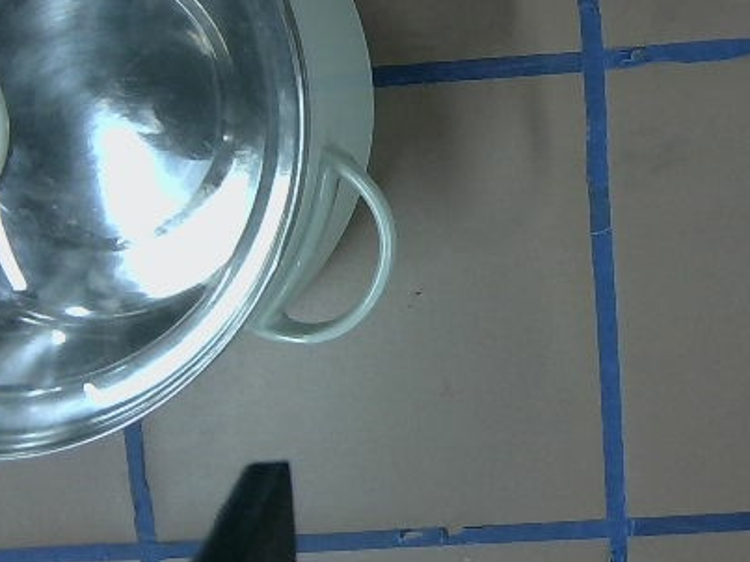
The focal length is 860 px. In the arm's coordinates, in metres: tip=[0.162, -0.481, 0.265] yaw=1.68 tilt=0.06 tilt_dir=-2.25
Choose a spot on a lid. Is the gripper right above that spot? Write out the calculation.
Lid: at (93, 90)
Going straight down, the gripper lands at: (535, 257)
Error right in the picture ≈ -0.192 m
Error up in the picture ≈ 0.083 m
Picture right, in the arm's axes = (cos(yaw), sin(yaw)) = (cos(1.68), sin(1.68)) = (-0.109, 0.994)
Picture up, in the arm's axes = (-sin(yaw), cos(yaw)) = (-0.994, -0.109)
Move = error right × picture right + error up × picture up = -0.192 × (-0.109, 0.994) + 0.083 × (-0.994, -0.109) = (-0.062, -0.200) m
Target = tip + move = (0.162, -0.481) + (-0.062, -0.200) = (0.100, -0.681) m
Length of the move = √((-0.062)² + (-0.200)²) = 0.209 m
Lined up (within 0.02 m)? 0.209 ≥ 0.02, so no
